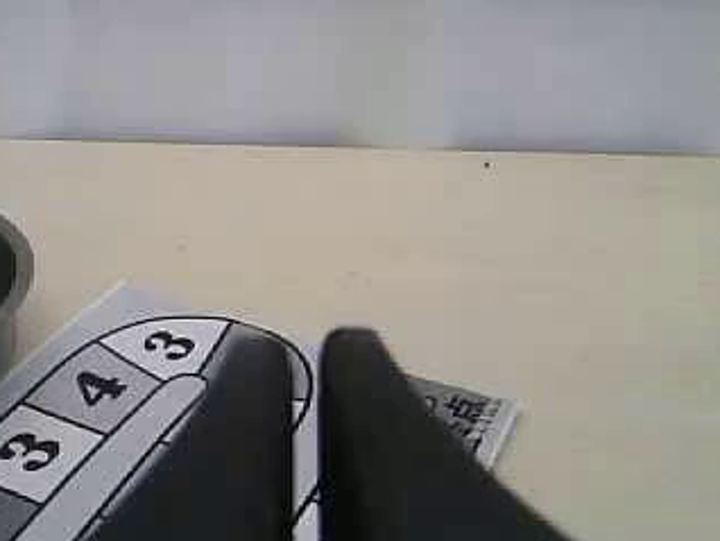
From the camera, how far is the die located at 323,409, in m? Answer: not found
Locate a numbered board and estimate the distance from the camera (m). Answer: 26,451, 0.453 m
